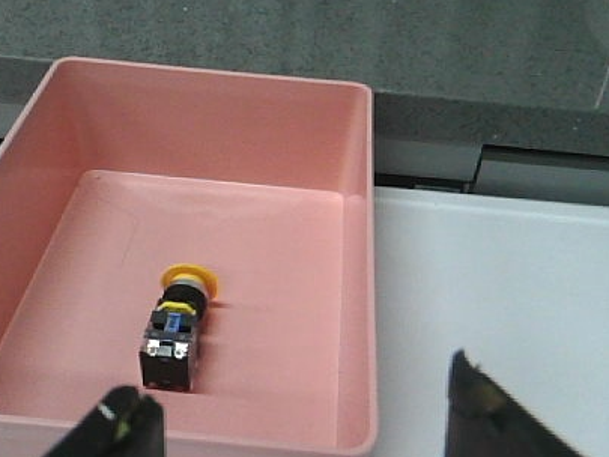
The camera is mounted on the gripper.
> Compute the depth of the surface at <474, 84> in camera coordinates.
Approximately 58.9 centimeters.
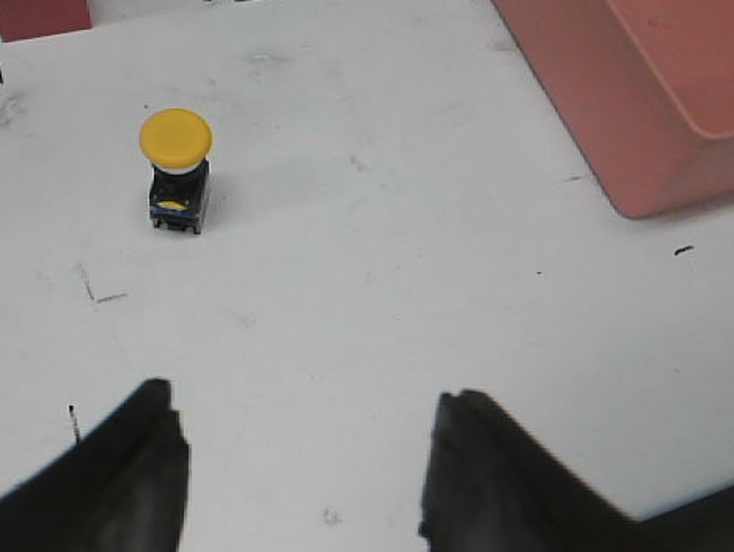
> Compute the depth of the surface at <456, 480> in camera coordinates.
Approximately 11.1 centimeters.
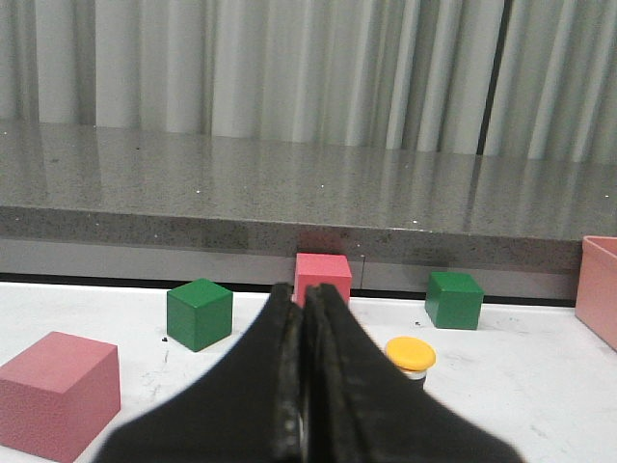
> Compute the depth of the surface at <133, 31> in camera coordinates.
Approximately 110.4 centimeters.
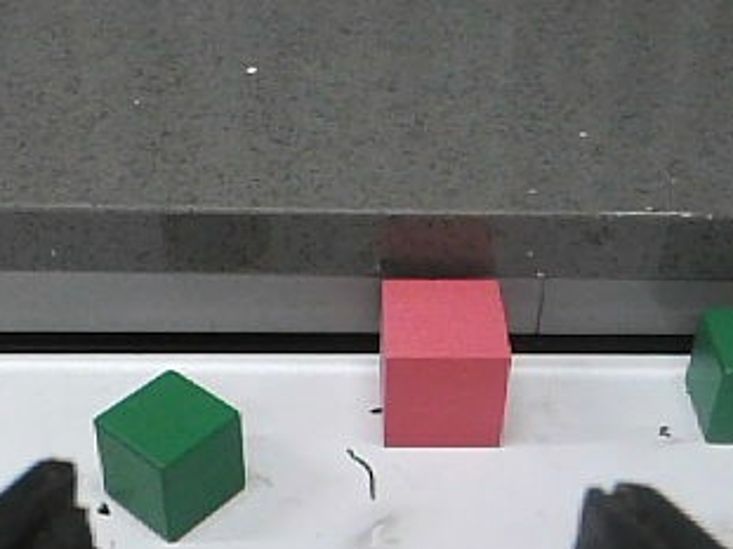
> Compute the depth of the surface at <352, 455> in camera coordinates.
Approximately 56.8 centimeters.
